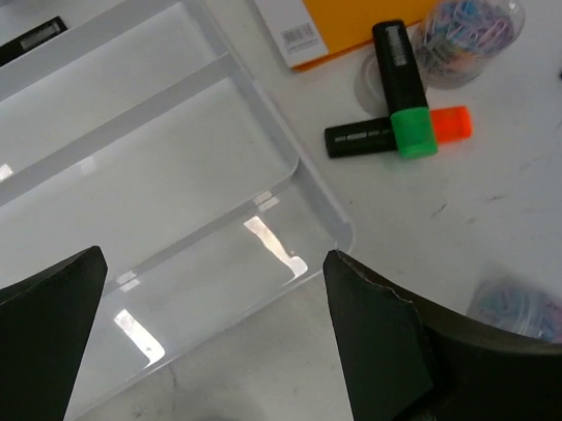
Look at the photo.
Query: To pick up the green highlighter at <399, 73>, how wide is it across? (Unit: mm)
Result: 27mm wide.
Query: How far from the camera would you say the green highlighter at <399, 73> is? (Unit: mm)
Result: Estimated at 288mm.
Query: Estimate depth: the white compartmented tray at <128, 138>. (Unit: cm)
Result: Estimated at 31.9cm.
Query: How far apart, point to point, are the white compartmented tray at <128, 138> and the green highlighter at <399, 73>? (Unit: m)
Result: Roughly 0.208m in a straight line.
